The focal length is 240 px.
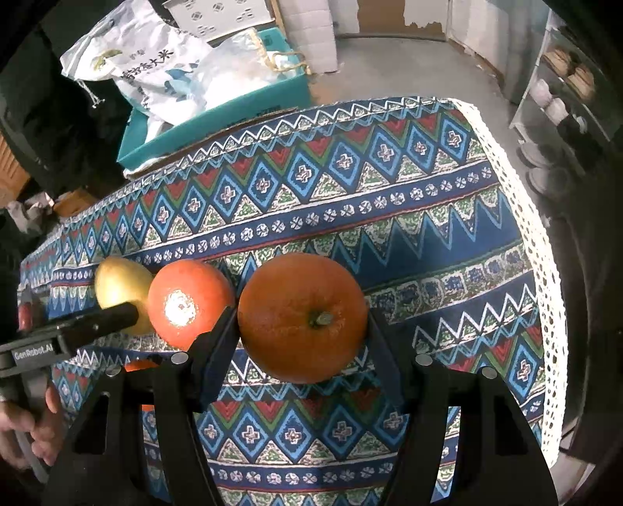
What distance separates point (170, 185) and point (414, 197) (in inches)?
8.92

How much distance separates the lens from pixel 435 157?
17.1 centimetres

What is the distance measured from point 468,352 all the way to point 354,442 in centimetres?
10.3

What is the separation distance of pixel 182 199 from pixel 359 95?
82.2 cm

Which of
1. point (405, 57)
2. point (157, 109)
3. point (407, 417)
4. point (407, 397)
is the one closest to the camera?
point (407, 397)

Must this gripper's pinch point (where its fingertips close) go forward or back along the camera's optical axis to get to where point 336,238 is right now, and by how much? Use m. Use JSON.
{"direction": "forward", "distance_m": 0.053}

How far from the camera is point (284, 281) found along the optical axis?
3.80 inches

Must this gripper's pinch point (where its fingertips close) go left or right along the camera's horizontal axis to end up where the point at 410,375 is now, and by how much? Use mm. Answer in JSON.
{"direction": "right", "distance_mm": 35}

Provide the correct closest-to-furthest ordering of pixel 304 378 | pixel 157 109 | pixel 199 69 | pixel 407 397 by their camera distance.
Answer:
pixel 407 397, pixel 304 378, pixel 199 69, pixel 157 109

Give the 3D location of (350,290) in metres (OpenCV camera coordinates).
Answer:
(0.021, 0.016, 0.100)

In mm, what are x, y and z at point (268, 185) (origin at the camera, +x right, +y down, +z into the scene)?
(-28, -58, 202)

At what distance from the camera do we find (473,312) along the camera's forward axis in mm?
132

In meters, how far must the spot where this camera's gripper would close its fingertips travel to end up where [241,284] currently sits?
0.08

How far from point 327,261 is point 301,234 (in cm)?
8.6

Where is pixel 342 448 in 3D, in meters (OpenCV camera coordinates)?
(0.030, 0.141, 0.128)

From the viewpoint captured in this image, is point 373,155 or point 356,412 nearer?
point 356,412

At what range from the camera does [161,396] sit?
0.176 ft

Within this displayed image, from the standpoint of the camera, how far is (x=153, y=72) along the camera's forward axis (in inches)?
10.84

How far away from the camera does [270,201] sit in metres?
0.20

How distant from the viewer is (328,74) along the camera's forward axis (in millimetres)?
813

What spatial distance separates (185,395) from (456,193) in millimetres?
211

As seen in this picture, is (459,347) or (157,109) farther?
(157,109)

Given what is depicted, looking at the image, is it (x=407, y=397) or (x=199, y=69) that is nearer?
(x=407, y=397)

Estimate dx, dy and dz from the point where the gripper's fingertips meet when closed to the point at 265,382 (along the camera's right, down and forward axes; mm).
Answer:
(-28, 61, 31)

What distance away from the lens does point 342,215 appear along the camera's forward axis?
0.19 metres

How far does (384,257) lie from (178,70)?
465 mm

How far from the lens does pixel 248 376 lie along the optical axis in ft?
0.54
